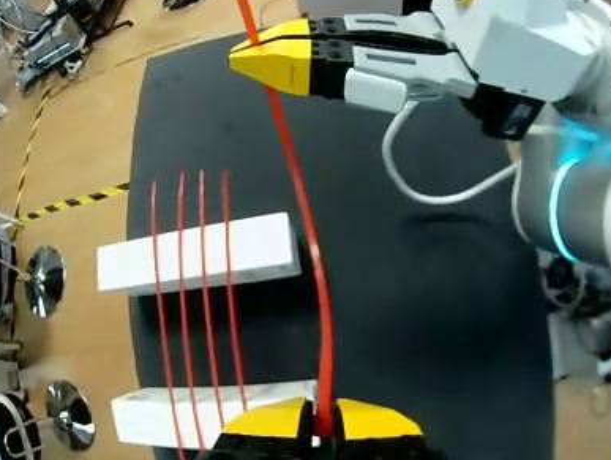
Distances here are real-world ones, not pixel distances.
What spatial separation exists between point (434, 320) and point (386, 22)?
41.4 cm

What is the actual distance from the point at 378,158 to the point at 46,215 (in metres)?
1.85

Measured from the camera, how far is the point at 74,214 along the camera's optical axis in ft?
4.78

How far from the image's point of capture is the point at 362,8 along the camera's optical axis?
1486 mm

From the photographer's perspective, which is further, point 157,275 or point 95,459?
point 95,459

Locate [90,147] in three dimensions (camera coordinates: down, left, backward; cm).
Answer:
(-47.7, 119.6, -155.0)

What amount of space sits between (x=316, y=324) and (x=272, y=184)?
23.1 cm

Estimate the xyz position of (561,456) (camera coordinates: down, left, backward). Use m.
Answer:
(1.037, -1.190, -0.942)

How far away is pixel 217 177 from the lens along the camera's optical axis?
1.794 feet

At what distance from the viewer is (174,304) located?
19.57 inches

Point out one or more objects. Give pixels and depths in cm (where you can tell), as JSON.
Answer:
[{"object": "red tape", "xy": [314, 261]}, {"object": "blocks", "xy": [191, 252], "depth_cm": 40.0}]

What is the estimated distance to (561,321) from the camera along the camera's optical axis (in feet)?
3.21

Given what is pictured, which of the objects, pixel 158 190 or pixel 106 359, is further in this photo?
pixel 106 359

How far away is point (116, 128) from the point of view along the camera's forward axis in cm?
155.9

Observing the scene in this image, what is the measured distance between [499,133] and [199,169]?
1.587 feet

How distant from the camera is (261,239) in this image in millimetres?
397

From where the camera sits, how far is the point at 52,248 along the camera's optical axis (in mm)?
1412

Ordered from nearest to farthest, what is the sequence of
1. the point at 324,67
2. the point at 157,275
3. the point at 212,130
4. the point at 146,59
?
the point at 324,67, the point at 157,275, the point at 212,130, the point at 146,59
